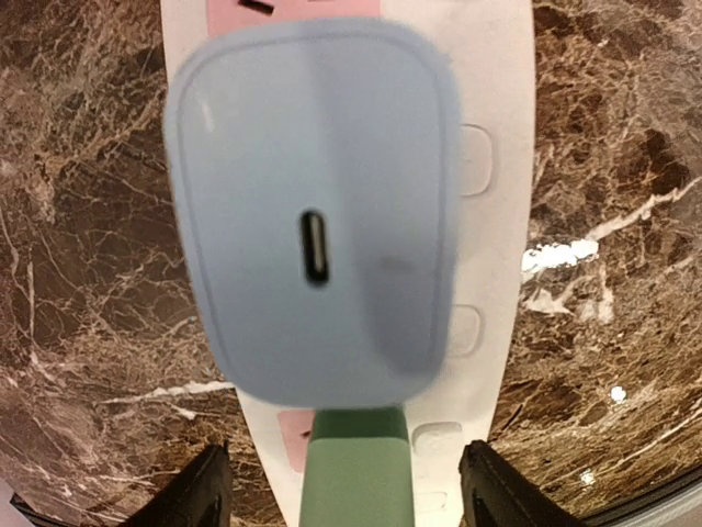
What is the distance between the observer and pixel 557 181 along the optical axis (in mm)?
102

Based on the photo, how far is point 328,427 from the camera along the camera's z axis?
3.75 inches

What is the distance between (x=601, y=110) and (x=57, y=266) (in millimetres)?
202

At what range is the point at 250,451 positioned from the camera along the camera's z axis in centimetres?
15.8

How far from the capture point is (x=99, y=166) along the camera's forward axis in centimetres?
10.4

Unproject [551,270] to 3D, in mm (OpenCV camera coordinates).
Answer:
(71, 2, 115)

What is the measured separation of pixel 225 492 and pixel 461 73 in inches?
4.53

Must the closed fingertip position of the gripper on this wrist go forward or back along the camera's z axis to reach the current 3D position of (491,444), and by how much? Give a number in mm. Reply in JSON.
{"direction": "forward", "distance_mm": 61}

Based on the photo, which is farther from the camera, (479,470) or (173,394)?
(173,394)

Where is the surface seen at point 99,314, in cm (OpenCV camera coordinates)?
(-9.7, 2.0, 12.9)

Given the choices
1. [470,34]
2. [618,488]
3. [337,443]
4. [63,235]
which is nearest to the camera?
[470,34]

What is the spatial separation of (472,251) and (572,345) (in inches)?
3.36

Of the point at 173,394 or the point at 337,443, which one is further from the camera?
the point at 173,394

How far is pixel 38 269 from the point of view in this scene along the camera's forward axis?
4.78 inches

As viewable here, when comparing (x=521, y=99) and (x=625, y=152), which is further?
(x=625, y=152)

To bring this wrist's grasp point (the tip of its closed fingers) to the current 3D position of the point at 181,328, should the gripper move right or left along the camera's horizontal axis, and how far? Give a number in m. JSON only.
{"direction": "left", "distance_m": 0.061}

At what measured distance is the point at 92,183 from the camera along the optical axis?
0.349 ft

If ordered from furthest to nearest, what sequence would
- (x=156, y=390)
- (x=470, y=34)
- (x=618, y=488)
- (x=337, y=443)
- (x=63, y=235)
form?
(x=618, y=488) → (x=156, y=390) → (x=63, y=235) → (x=337, y=443) → (x=470, y=34)

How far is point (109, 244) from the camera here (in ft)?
0.380

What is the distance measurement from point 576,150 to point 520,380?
0.296ft

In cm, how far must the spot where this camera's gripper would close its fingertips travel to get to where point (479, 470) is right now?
3.4

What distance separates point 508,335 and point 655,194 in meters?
0.082

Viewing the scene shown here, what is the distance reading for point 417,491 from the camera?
0.121 meters

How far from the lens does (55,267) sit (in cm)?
12.1

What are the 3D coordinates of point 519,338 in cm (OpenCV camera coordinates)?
(6.5, 2.7, 12.7)

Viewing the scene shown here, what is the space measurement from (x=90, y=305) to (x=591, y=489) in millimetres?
301

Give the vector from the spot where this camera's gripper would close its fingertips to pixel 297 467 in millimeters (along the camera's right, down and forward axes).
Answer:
(-17, 15, 24)
